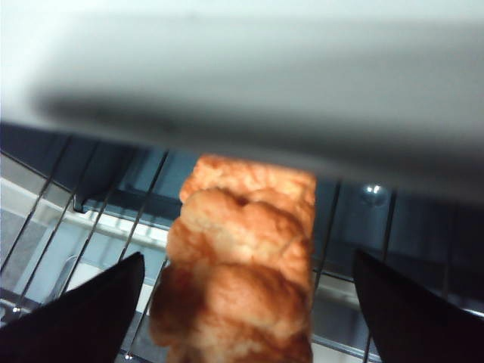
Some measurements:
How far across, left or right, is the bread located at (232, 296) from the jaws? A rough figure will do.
left 6 mm
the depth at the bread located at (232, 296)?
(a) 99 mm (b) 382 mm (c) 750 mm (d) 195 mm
a
